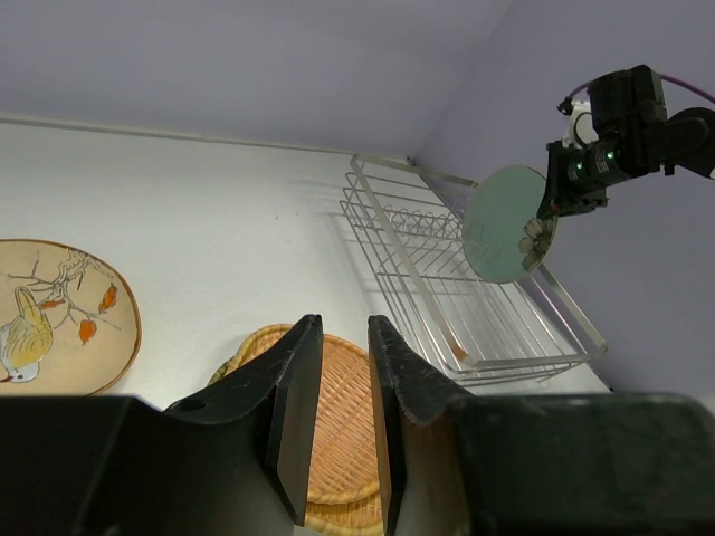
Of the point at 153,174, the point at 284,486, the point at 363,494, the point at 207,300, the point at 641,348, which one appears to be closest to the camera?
the point at 284,486

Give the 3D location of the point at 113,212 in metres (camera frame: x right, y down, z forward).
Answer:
(-0.306, -0.076, 0.536)

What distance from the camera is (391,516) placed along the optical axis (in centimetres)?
8.0

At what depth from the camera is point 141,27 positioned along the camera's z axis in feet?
1.95

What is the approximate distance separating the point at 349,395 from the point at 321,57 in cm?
60.7

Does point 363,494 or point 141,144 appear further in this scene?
point 141,144

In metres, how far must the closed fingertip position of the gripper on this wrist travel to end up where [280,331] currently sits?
0.34

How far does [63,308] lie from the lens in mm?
410

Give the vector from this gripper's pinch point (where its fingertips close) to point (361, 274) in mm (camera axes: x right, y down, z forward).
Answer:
(7, -16, 527)

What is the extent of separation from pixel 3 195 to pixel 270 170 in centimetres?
38.6

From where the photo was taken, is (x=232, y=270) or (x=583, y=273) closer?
(x=232, y=270)

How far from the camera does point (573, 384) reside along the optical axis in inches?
28.73

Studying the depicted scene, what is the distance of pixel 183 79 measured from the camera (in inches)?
26.83

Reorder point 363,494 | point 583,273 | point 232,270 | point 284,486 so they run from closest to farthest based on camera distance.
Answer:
point 284,486 → point 363,494 → point 232,270 → point 583,273

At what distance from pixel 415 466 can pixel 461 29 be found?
0.99 m

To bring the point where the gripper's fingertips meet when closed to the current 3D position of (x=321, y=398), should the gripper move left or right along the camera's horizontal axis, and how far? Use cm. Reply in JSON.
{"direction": "left", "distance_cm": 3.4}

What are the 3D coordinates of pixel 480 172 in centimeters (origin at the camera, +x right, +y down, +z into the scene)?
(26.9, -22.8, 97.6)

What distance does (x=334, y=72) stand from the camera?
0.81m

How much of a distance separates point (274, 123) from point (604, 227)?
64.6 centimetres

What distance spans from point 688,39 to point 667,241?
0.31 metres

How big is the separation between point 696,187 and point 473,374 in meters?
0.47

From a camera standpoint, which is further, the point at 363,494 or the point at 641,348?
the point at 641,348

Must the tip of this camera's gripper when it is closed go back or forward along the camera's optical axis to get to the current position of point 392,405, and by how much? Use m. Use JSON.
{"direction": "back", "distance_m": 0.073}

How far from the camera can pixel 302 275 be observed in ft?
2.01

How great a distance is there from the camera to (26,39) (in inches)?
21.32

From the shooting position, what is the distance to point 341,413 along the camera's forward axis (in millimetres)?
437

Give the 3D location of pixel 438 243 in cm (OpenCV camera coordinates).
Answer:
(15.0, -5.9, 84.5)
